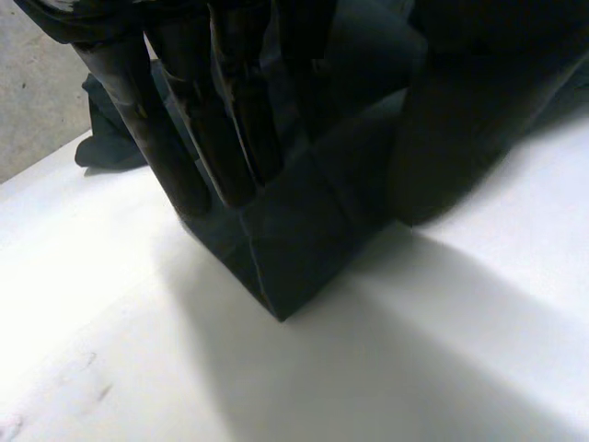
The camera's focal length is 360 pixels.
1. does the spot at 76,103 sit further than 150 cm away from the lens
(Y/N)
N
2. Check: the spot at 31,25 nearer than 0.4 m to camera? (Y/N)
N
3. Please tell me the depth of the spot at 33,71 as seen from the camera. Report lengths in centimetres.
55.3 cm
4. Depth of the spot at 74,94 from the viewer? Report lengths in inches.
23.3 in
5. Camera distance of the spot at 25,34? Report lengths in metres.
0.535 m
